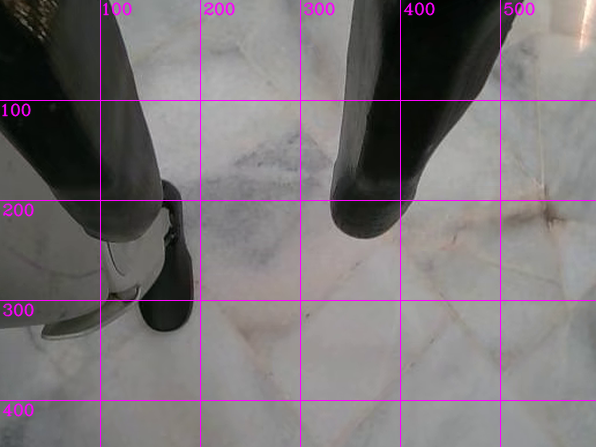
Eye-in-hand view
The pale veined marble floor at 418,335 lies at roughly 61 cm from the camera.
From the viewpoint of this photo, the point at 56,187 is 8 cm away.
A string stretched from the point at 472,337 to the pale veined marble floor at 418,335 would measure 8 cm.
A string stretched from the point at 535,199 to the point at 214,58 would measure 50 cm.
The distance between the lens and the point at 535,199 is 68 cm.
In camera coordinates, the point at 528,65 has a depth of 72 cm.
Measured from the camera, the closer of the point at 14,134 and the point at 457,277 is the point at 14,134.
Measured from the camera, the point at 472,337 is 62 cm away.
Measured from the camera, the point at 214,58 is 64 cm away.
